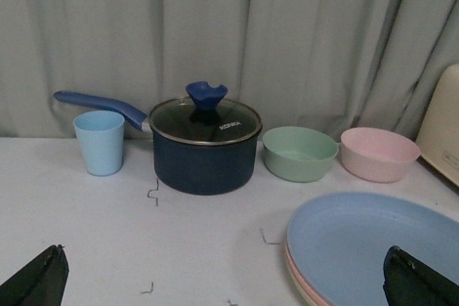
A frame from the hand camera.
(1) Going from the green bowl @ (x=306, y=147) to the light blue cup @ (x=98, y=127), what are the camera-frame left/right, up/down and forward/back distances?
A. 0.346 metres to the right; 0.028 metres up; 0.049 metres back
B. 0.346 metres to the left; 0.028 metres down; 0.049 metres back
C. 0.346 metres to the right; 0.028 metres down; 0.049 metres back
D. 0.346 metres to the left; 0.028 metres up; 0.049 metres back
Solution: D
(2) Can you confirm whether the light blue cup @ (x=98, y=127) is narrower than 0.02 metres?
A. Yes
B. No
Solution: B
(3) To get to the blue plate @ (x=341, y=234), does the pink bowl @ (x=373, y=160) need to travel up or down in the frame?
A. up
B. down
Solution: B
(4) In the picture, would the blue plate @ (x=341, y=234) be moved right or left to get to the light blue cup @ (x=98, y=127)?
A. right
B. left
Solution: B
